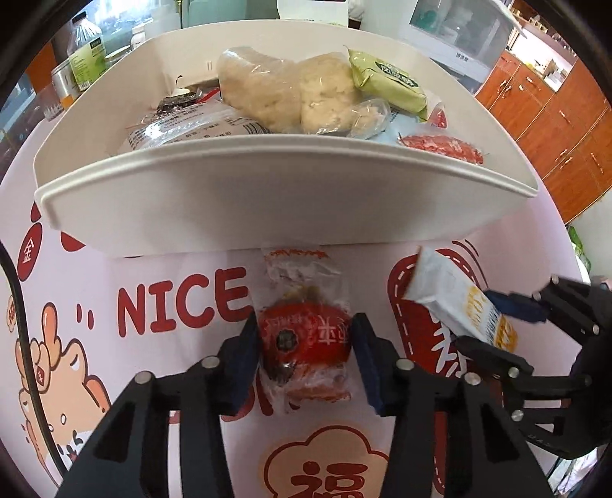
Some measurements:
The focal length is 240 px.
How much farther from the camera is the spot at pixel (139, 116) than the spot at pixel (226, 405)? In cm, please.
8.9 cm
Taking depth into account, what's the distance between the spot at pixel (226, 405) and the spot at pixel (301, 320)? In cm, please.
5.0 cm
Estimate, in the real 3D scene, the distance from the spot at pixel (207, 162) to the spot at pixel (124, 155). In cm, please.
3.0 cm
Find how much deeper the spot at pixel (301, 320) is than the spot at pixel (424, 372) in this image. In cm, please.
3.1 cm
What distance is the spot at pixel (402, 403) from the camera at? In cm, please.
6.0 cm
